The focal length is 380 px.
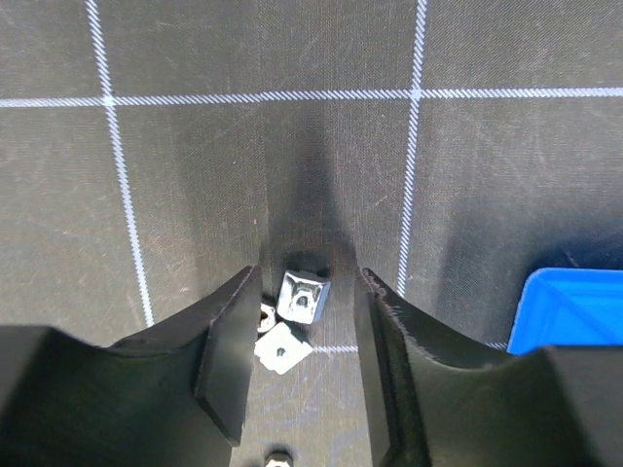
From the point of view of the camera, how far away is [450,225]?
0.495 ft

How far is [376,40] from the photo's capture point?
12.8 cm

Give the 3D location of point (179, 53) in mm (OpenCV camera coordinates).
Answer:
(-45, -61, 128)

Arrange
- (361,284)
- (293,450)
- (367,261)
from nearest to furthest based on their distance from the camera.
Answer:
(361,284) → (367,261) → (293,450)

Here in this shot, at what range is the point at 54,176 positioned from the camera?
0.142m

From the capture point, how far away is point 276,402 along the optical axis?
7.10 inches

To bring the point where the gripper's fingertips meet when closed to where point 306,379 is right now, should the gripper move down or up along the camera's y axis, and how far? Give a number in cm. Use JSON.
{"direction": "down", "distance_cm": 5.0}

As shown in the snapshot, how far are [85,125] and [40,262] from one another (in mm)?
61

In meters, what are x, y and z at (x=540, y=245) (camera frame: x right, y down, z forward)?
(0.093, 0.005, 0.154)

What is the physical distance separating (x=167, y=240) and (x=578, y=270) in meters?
0.164

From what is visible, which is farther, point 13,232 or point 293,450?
point 293,450

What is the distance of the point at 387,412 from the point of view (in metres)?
0.085

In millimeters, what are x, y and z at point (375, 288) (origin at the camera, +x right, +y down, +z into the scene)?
(19, 17, 117)

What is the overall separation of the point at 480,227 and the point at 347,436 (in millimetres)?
121

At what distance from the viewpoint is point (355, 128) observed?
138mm

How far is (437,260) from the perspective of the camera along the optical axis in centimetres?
15.6

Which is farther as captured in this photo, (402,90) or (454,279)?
(454,279)

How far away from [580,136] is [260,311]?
137 mm

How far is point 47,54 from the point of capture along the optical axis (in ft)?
0.419

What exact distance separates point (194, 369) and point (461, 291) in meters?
0.126

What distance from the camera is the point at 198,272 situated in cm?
15.7

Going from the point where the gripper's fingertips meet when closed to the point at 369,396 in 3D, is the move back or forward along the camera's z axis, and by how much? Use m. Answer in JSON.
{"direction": "back", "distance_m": 0.038}

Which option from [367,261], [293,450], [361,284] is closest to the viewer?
[361,284]

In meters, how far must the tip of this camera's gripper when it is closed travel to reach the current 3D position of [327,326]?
0.030

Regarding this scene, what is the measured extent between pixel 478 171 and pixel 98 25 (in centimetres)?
14.2

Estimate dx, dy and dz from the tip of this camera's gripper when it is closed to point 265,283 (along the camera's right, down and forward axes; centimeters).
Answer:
(-1.7, 0.3, 0.9)
